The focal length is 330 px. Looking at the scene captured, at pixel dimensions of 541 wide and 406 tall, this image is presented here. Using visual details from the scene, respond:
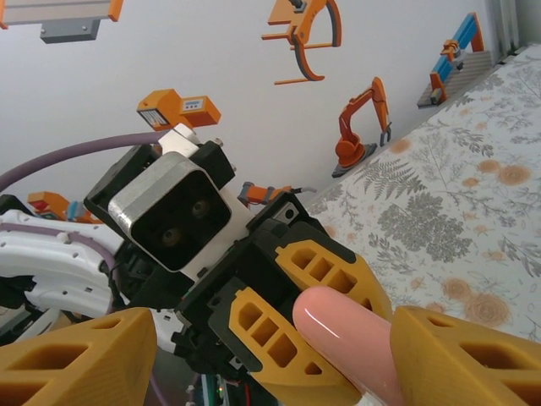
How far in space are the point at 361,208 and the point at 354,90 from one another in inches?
10.13

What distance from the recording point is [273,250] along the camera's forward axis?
6.61 inches

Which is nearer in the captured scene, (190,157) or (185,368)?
(190,157)

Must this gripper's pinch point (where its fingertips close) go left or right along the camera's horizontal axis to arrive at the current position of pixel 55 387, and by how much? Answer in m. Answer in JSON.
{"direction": "left", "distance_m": 0.037}

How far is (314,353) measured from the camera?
13.0 centimetres

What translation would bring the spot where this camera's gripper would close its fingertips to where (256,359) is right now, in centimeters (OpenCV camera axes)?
(-0.7, 3.1, 4.3)

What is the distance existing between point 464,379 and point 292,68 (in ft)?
2.12

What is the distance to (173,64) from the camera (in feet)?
1.90

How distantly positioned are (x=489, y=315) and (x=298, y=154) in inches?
18.26

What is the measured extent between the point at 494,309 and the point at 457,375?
0.41 metres

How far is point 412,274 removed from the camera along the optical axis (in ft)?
1.56

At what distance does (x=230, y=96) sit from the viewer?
2.073 feet

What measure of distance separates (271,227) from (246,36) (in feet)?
1.69

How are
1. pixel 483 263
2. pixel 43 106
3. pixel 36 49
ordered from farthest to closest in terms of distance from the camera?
pixel 43 106
pixel 36 49
pixel 483 263

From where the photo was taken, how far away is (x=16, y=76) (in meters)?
0.53

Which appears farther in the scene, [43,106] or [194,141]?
[43,106]

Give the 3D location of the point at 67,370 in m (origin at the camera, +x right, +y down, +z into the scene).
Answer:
(-0.038, 0.031, 0.061)

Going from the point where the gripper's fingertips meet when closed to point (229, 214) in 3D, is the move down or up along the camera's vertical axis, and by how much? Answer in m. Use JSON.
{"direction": "up", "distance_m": 0.028}

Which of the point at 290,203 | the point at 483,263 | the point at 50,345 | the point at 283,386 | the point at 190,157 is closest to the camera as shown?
the point at 50,345

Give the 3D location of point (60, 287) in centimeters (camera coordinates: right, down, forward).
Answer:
(-24.4, 9.8, 38.1)

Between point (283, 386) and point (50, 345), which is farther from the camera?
point (283, 386)

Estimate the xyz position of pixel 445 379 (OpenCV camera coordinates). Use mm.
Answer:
(35, 36, 67)

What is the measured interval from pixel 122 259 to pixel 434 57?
727 millimetres

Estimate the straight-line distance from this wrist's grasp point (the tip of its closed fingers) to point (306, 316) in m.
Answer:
0.03

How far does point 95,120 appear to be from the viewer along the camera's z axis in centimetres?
59.0

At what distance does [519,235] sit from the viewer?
16.91 inches

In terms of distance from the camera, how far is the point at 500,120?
0.57m
